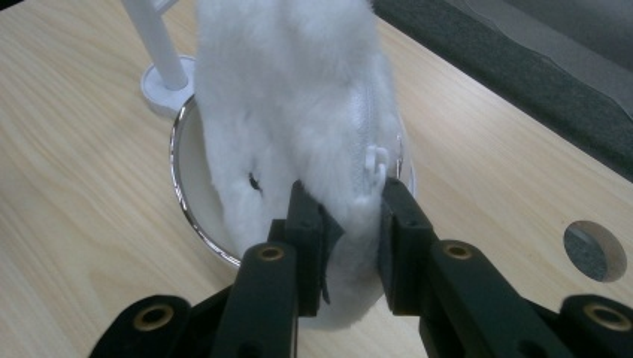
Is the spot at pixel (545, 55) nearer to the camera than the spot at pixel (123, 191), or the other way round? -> the spot at pixel (123, 191)
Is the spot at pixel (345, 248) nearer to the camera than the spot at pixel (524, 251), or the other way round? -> the spot at pixel (345, 248)
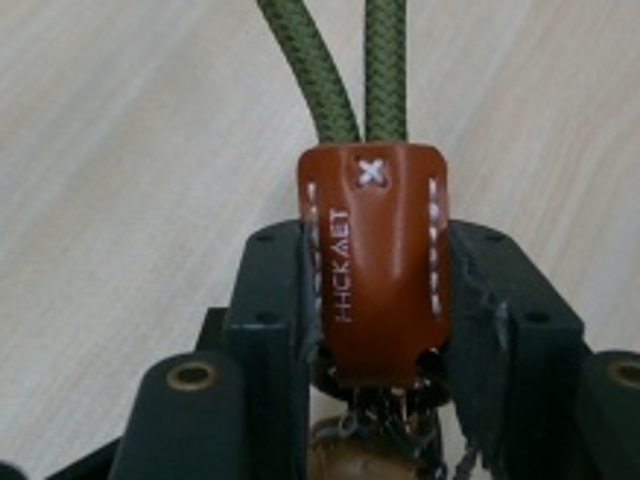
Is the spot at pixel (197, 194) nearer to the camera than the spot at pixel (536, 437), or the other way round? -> the spot at pixel (536, 437)
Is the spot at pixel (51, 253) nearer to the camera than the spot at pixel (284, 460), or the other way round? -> the spot at pixel (284, 460)
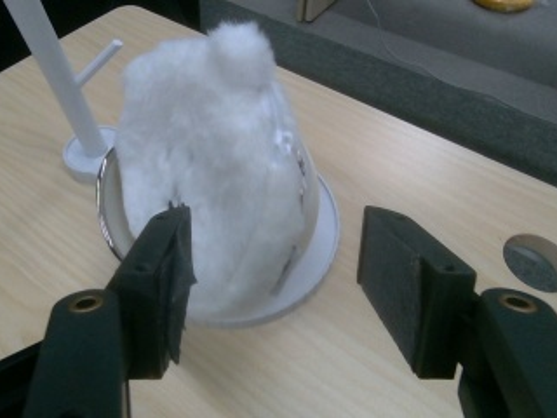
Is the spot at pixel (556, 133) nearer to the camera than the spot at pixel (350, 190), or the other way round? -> the spot at pixel (350, 190)
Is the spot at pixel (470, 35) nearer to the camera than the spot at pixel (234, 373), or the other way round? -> the spot at pixel (234, 373)
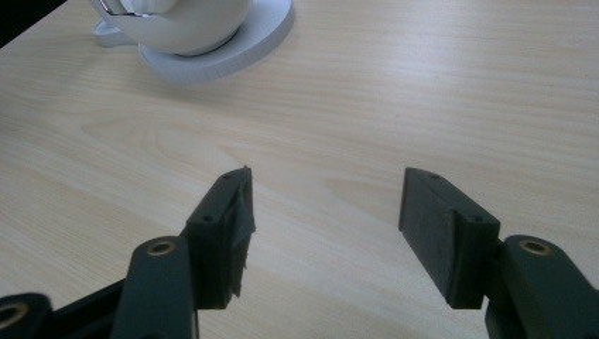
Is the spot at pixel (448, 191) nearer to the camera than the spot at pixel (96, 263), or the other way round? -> the spot at pixel (448, 191)
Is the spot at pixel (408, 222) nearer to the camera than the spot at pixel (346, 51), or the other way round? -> the spot at pixel (408, 222)
